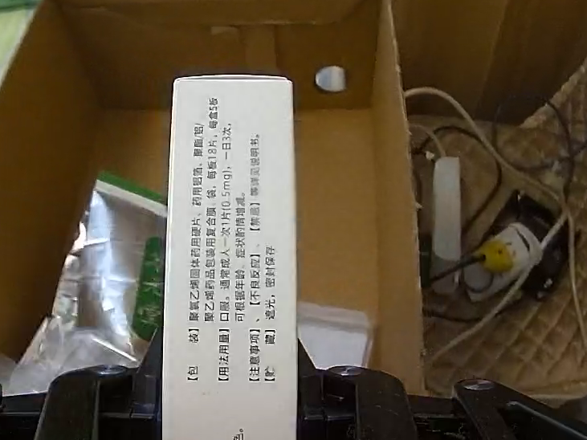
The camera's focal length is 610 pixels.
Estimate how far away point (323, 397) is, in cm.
9.9
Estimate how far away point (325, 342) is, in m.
0.361
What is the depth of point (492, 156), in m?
0.746
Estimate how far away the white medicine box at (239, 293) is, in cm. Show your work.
True span ≈ 2.2 cm
Edge pixels: (164, 293), (296, 293)
Apparent span = 296 − 164 = 132 px
Distance from the camera = focal length × true span / apparent span = 610 × 2.2 / 132 = 10.2 cm
